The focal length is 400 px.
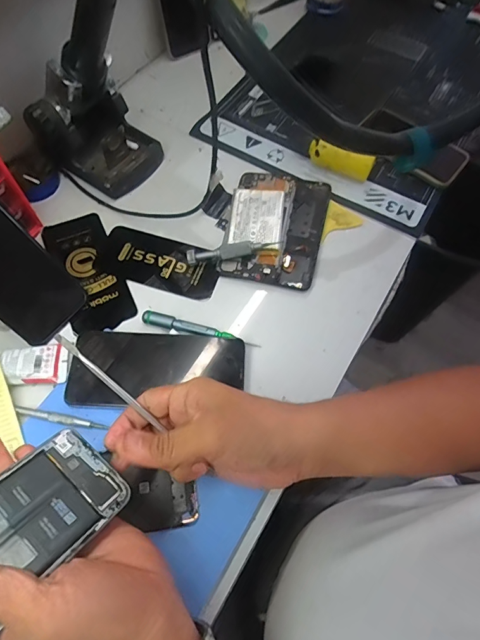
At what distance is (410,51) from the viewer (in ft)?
2.219

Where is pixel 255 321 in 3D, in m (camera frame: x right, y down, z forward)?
(0.017, 0.002, 0.432)

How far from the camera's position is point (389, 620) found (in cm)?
25.4

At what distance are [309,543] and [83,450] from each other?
0.875 ft

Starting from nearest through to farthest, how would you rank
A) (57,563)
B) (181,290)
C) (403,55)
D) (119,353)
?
(57,563) → (119,353) → (181,290) → (403,55)

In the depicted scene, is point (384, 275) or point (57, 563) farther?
point (384, 275)

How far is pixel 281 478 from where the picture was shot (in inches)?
11.15

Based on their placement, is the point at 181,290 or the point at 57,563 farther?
the point at 181,290

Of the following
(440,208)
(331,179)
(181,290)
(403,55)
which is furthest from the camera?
(440,208)

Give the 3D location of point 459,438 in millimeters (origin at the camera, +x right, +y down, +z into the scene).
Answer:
(192, 104, 348)

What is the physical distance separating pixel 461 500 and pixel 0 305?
429 millimetres

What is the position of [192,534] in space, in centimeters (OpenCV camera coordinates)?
(-3.9, 17.9, 33.1)

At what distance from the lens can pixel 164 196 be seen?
0.520 meters

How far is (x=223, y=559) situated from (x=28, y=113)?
0.488m

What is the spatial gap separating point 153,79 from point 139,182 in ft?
0.787

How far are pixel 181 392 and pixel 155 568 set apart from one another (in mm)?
115

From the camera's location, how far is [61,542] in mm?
245

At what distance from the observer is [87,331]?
1.338 feet

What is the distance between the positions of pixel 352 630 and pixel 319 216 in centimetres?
40.4

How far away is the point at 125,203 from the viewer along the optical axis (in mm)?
521

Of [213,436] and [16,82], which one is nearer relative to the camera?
[213,436]

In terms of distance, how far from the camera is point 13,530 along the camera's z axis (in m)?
0.242

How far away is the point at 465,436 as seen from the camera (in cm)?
35.1
